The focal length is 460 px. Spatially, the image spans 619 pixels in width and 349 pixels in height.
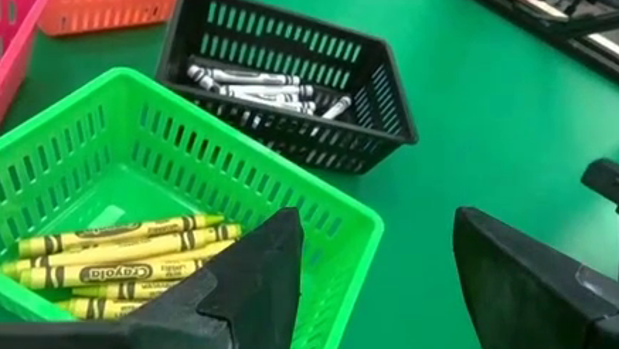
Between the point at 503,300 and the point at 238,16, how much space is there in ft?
0.952

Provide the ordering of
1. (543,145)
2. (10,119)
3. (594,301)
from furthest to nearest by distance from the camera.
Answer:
(543,145)
(10,119)
(594,301)

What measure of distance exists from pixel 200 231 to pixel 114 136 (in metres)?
0.068

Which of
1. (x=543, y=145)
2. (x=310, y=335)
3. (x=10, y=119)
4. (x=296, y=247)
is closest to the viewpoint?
(x=296, y=247)

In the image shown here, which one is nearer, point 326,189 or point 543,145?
point 326,189

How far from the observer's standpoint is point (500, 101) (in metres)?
0.473

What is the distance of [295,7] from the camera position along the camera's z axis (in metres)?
0.436

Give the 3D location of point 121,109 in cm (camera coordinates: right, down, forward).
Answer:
(-9.6, -3.3, 23.8)

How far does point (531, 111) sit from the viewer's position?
486mm

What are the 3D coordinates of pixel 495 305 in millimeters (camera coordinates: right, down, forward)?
(34, 24, 84)

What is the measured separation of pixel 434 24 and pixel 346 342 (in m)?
0.420

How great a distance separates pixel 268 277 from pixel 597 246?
15.20 inches

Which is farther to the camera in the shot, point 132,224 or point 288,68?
point 288,68

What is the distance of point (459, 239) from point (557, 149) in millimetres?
416

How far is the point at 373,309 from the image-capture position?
25.9cm

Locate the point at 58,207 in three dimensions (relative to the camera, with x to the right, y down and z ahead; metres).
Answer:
(-0.120, 0.016, 0.227)

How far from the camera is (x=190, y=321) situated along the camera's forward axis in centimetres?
6.0

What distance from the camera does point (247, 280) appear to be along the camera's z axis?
0.072 meters

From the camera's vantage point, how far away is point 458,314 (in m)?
0.277

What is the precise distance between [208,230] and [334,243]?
6.5 centimetres

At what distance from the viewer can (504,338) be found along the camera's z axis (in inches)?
3.17

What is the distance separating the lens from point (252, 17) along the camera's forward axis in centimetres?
32.5

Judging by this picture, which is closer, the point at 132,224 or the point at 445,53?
the point at 132,224
